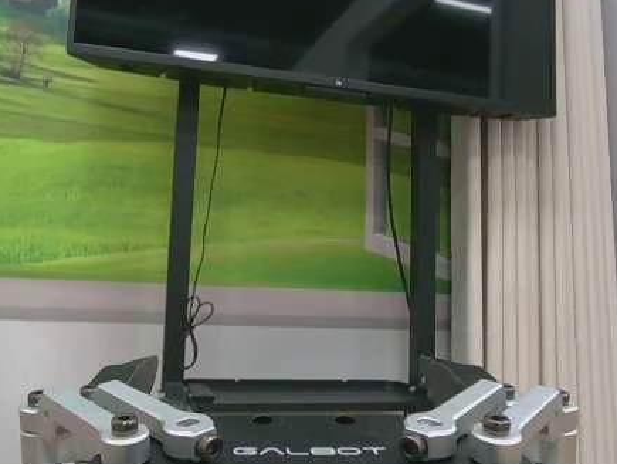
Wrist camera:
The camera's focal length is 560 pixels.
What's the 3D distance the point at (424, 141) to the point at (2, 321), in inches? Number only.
37.7
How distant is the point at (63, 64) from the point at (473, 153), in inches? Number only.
35.5
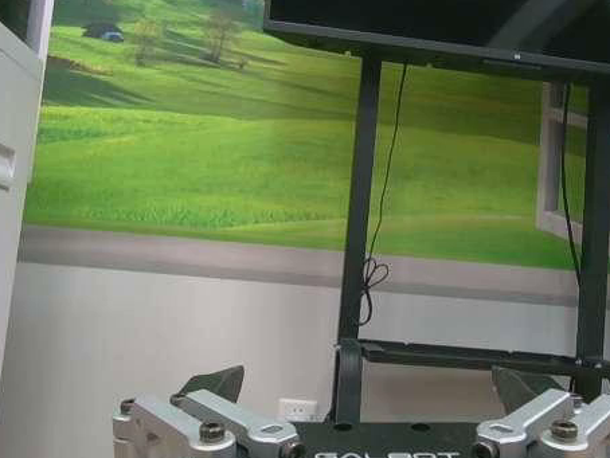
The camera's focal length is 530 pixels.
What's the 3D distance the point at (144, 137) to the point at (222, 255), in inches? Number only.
12.8
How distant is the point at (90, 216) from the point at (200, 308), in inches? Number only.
12.8
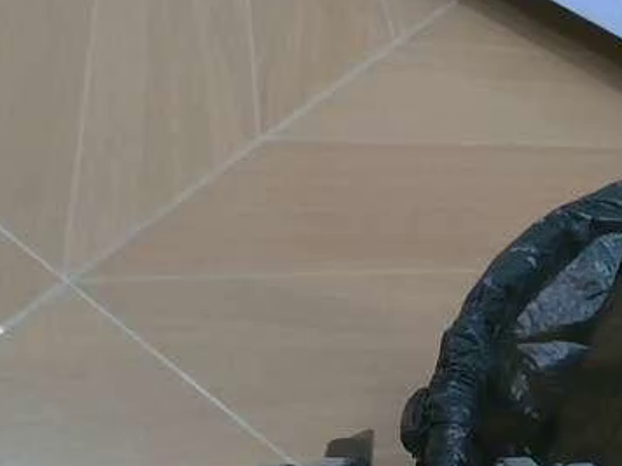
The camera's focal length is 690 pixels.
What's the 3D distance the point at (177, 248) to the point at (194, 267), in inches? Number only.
0.8
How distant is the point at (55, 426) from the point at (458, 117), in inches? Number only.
17.1
